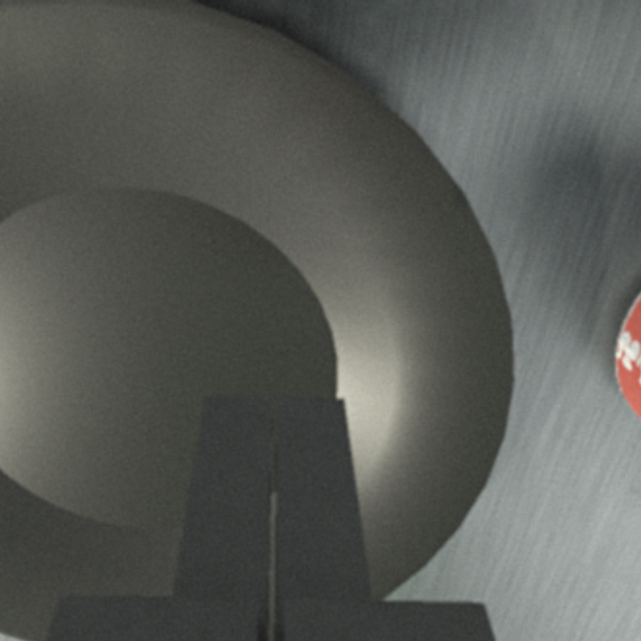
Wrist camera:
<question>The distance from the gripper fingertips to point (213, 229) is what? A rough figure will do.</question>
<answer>3 inches.</answer>
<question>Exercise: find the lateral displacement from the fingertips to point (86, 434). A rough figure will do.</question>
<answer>Left: 2 inches.</answer>
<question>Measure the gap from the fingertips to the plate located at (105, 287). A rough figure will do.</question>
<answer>3 inches.</answer>
